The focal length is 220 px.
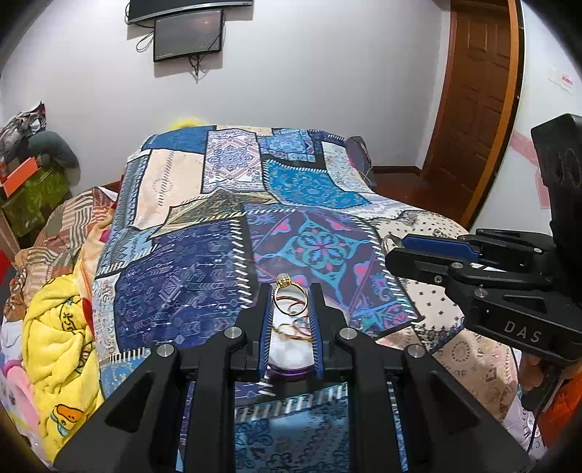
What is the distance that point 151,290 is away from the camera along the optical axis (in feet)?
0.77

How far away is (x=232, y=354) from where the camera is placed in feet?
0.23

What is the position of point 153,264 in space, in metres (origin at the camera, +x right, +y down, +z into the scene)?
(-0.188, 0.040, 0.260)

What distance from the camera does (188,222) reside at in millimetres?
349

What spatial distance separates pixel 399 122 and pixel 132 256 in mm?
2089

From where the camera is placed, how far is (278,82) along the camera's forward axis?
46.51 inches

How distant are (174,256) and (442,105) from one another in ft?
7.60

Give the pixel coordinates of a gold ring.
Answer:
(290, 298)

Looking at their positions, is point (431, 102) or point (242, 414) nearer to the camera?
point (242, 414)

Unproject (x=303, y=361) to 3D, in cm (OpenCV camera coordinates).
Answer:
(1.0, 11.4, 17.8)

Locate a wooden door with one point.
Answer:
[477, 98]

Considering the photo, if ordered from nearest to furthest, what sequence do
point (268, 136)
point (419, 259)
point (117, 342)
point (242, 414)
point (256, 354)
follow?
point (256, 354) < point (419, 259) < point (242, 414) < point (117, 342) < point (268, 136)

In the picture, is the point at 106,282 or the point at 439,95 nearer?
the point at 106,282

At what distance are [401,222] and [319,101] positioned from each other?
131.2 centimetres

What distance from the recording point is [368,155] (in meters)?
1.55

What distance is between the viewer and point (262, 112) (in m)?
1.29

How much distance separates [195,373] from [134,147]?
61.48 inches

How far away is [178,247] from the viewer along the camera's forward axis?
27.8cm

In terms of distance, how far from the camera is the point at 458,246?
11.8cm

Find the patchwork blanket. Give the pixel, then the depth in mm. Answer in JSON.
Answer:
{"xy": [204, 262], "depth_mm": 263}
